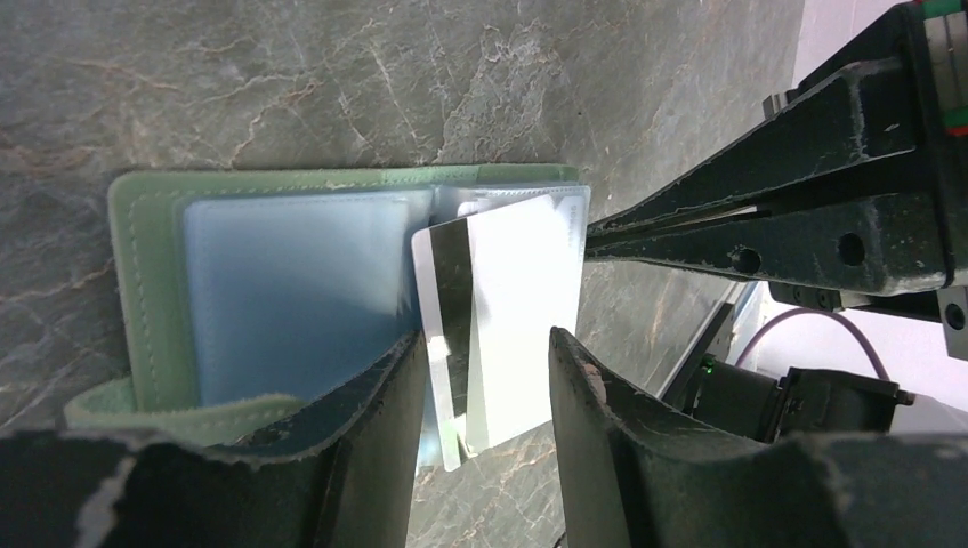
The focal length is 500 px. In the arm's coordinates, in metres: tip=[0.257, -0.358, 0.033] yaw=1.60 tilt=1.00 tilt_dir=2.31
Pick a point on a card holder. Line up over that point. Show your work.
Card holder: at (147, 235)
Where the gripper would land: (455, 326)
Offset right in the image ≈ -0.075 m
Offset up in the image ≈ 0.041 m
Image right, in the arm's axes = (cos(yaw), sin(yaw)) = (cos(1.60), sin(1.60)) = (-0.029, 1.000)
Image up, in the arm's axes = (-sin(yaw), cos(yaw)) = (-1.000, -0.029)
Move = offset right · image right + offset up · image up = -0.075 · (-0.029, 1.000) + 0.041 · (-1.000, -0.029) = (-0.039, -0.076) m
New position = tip + move = (0.257, -0.358) + (-0.039, -0.076) = (0.218, -0.434) m
Distance to move = √((-0.039)² + (-0.076)²) = 0.085 m
Lined up before the move (within 0.02 m)? 0.085 ≥ 0.02, so no
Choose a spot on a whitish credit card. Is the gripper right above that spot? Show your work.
Whitish credit card: at (518, 309)
Where the gripper would land: (455, 326)
Offset right in the image ≈ 0.027 m
Offset up in the image ≈ -0.002 m
Image right, in the arm's axes = (cos(yaw), sin(yaw)) = (cos(1.60), sin(1.60)) = (-0.029, 1.000)
Image up, in the arm's axes = (-sin(yaw), cos(yaw)) = (-1.000, -0.029)
Move = offset right · image right + offset up · image up = 0.027 · (-0.029, 1.000) + (-0.002) · (-1.000, -0.029) = (0.001, 0.027) m
New position = tip + move = (0.257, -0.358) + (0.001, 0.027) = (0.258, -0.331) m
Distance to move = √(0.001² + 0.027²) = 0.027 m
Lined up (within 0.02 m)? 0.027 ≥ 0.02, so no
